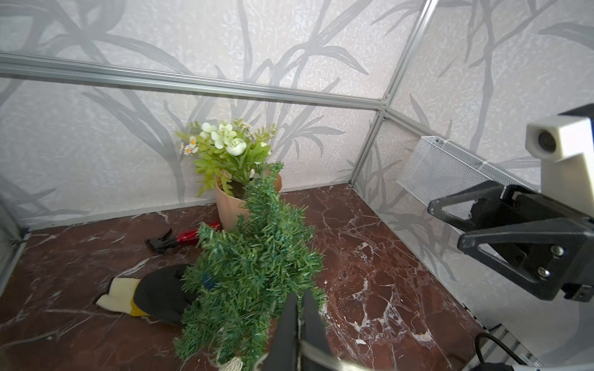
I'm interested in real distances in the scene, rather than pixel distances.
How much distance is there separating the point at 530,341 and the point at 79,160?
1331mm

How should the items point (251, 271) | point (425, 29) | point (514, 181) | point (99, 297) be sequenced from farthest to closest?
point (425, 29) > point (514, 181) > point (99, 297) > point (251, 271)

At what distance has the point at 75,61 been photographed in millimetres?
435

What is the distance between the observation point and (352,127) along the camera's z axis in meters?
0.932

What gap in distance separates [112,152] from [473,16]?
1120mm

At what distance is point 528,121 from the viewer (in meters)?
0.563

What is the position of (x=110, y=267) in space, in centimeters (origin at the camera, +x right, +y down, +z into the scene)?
(-46.2, 19.3, 52.0)

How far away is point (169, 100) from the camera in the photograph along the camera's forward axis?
55.7 cm

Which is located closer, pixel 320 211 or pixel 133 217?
pixel 133 217

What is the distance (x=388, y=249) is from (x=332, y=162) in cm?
43.2

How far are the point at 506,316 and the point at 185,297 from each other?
92.9cm

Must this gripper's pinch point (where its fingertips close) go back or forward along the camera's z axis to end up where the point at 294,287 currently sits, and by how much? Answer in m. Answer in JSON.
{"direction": "forward", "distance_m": 0.203}

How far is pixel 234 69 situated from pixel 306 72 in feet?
0.770

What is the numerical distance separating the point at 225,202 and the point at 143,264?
0.841 ft

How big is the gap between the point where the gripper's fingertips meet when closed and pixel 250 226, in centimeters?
23.9

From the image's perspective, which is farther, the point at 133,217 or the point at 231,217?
the point at 133,217

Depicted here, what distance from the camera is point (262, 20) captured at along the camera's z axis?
21.60 inches

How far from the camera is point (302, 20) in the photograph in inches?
23.33

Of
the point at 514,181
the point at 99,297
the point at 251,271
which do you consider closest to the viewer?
the point at 251,271

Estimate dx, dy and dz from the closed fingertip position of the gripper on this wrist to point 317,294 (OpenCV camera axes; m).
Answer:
(0.035, 0.116, 0.243)

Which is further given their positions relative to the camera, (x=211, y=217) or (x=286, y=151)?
(x=286, y=151)

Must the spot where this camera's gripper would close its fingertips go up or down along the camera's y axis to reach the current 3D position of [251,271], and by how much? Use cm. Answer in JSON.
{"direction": "down", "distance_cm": 5.0}

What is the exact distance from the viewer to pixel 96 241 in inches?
22.01

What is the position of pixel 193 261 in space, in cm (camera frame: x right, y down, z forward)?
(-28.4, 19.9, 58.1)

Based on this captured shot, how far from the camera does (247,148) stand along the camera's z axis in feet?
1.682

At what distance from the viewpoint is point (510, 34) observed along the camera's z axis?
57.5 centimetres

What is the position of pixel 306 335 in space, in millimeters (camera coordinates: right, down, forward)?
(3, 46, 68)
